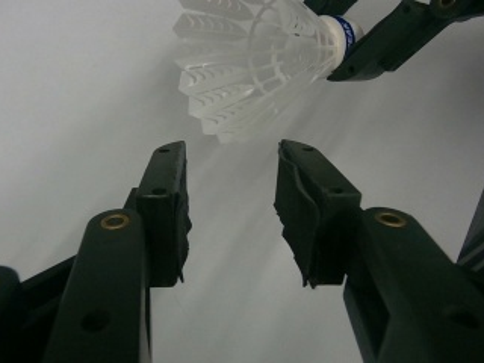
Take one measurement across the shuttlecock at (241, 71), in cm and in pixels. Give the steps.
Physical size ≈ 6.3 cm
Endpoints: (182, 71), (331, 71)
Size in pixels = 331 - 182 = 149 px
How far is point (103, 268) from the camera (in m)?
0.062
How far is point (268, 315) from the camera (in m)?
0.160
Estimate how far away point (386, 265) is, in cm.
6.2
